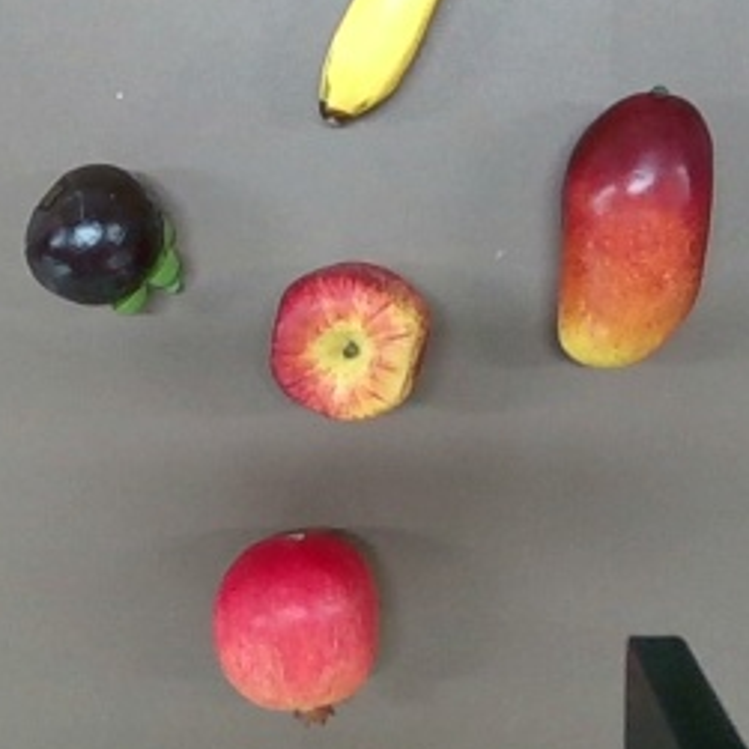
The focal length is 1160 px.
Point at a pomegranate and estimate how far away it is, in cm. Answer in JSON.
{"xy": [299, 607], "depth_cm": 50.0}
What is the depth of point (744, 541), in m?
0.545
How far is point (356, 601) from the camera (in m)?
0.513
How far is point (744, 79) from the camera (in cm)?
51.5
